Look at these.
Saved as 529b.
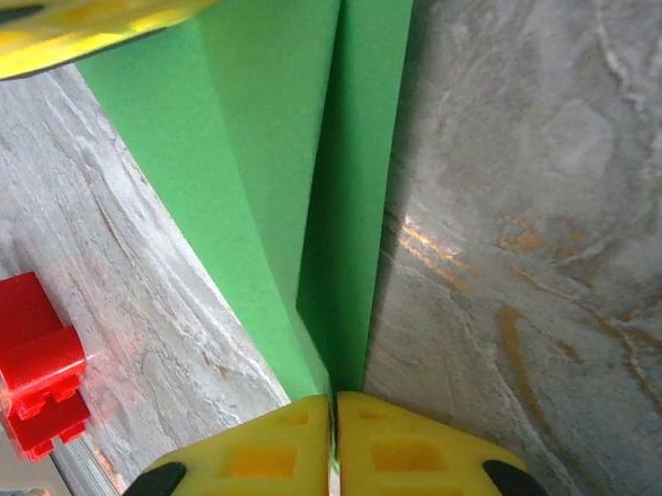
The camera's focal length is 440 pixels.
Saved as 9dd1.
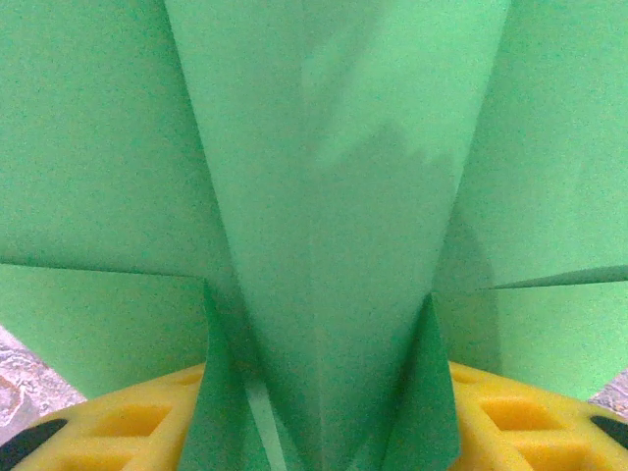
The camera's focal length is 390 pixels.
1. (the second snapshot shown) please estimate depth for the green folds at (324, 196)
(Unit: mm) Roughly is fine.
57 millimeters
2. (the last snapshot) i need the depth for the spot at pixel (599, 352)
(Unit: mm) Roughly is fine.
83 millimeters
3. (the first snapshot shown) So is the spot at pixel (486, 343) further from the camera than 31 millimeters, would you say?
yes
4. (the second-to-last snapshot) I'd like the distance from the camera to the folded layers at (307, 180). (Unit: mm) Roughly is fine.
79 millimeters
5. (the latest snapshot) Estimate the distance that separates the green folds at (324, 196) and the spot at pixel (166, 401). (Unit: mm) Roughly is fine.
48 millimeters
